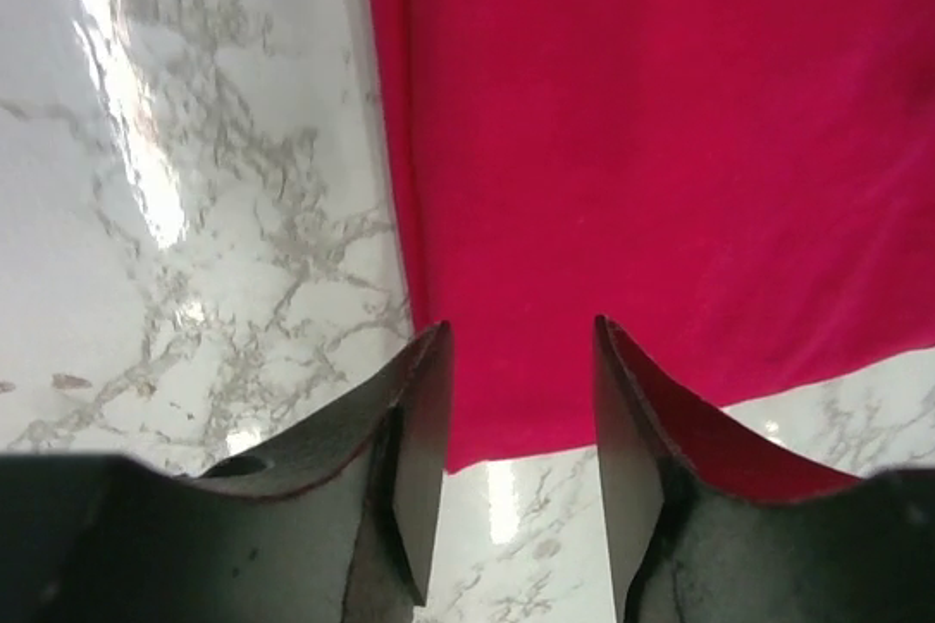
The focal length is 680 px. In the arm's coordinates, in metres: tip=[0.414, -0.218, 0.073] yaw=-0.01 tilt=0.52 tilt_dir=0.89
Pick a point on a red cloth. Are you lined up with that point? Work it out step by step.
Red cloth: at (691, 66)
Spot straight below the gripper: (463, 243)
Error right in the picture ≈ 0.066 m
Error up in the picture ≈ 0.046 m
Picture right, in the arm's axes = (cos(yaw), sin(yaw)) = (cos(-0.01), sin(-0.01)) = (1.000, -0.010)
Picture up, in the arm's axes = (-sin(yaw), cos(yaw)) = (0.010, 1.000)
Move = error right × picture right + error up × picture up = 0.066 × (1.000, -0.010) + 0.046 × (0.010, 1.000) = (0.066, 0.045) m
Goal = tip + move = (0.414, -0.218) + (0.066, 0.045) = (0.480, -0.173) m
Distance to move = √(0.066² + 0.045²) = 0.080 m
Lined up (within 0.02 m)? 0.080 ≥ 0.02, so no
